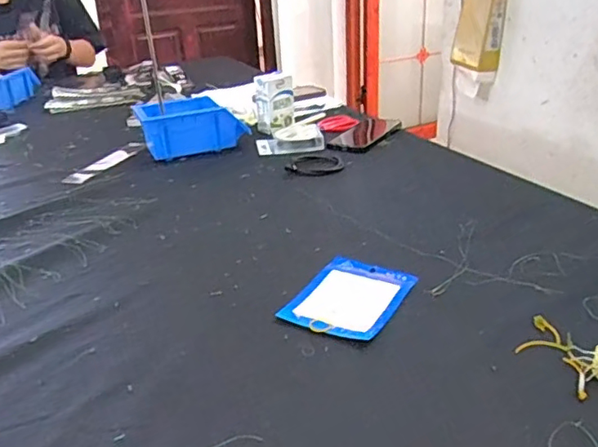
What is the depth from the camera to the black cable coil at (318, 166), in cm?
91.8
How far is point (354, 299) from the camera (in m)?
0.57
